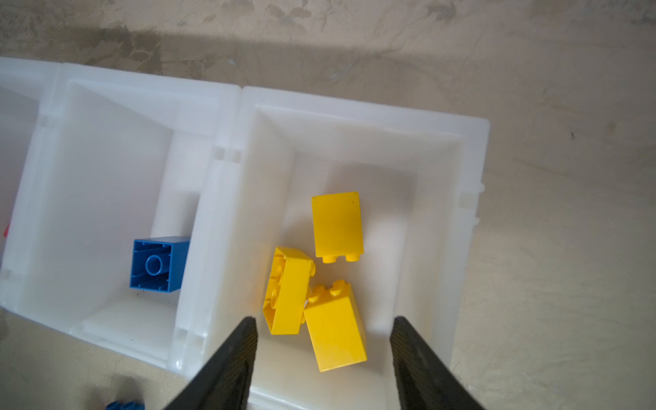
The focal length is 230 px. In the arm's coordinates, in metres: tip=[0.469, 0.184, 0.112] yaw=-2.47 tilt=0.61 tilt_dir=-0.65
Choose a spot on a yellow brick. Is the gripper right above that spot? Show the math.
Yellow brick: pixel (336, 328)
Where the gripper would land: (336, 295)
Gap right in the image ≈ -0.001 m
Gap up in the image ≈ -0.020 m
Image right, in the arm's axes = (cos(yaw), sin(yaw)) = (cos(-2.47), sin(-2.47)) = (-0.783, -0.622)
Image up, in the arm's axes = (-sin(yaw), cos(yaw)) = (0.622, -0.783)
Move = gap right × image right + gap up × image up = -0.001 × (-0.783, -0.622) + (-0.020) × (0.622, -0.783) = (-0.012, 0.016) m
Target = tip + move = (0.469, 0.184) + (-0.012, 0.016) = (0.457, 0.200) m
Length of the move = √((-0.012)² + 0.016²) = 0.02000 m
Lined up (within 0.02 m)? 0.02000 ≥ 0.02, so no
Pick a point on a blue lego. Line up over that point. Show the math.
Blue lego: pixel (160, 254)
Where the gripper would land: (336, 295)
Gap right in the image ≈ -0.127 m
Gap up in the image ≈ 0.023 m
Image right, in the arm's axes = (cos(yaw), sin(yaw)) = (cos(-2.47), sin(-2.47)) = (-0.783, -0.622)
Image up, in the arm's axes = (-sin(yaw), cos(yaw)) = (0.622, -0.783)
Move = gap right × image right + gap up × image up = -0.127 × (-0.783, -0.622) + 0.023 × (0.622, -0.783) = (0.114, 0.061) m
Target = tip + move = (0.469, 0.184) + (0.114, 0.061) = (0.583, 0.245) m
Length of the move = √(0.114² + 0.061²) = 0.129 m
Lined up already (within 0.02 m)? 0.129 ≥ 0.02, so no
